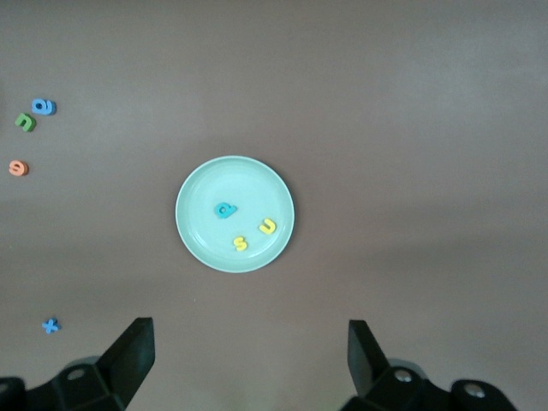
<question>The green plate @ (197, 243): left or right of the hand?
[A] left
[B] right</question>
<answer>[A]</answer>
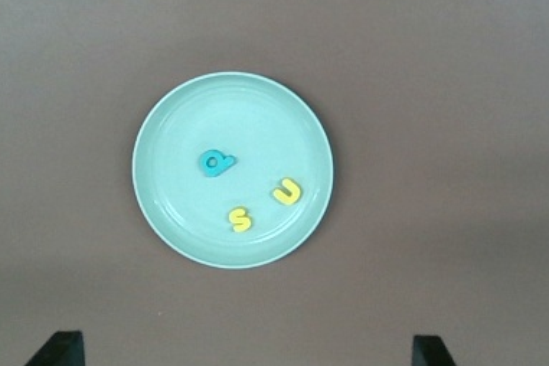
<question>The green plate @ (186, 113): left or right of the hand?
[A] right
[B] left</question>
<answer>[B]</answer>
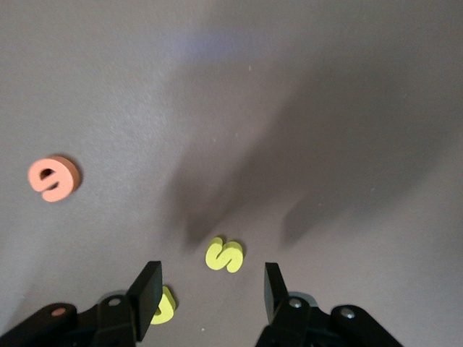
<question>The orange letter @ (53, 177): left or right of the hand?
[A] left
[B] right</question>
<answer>[A]</answer>
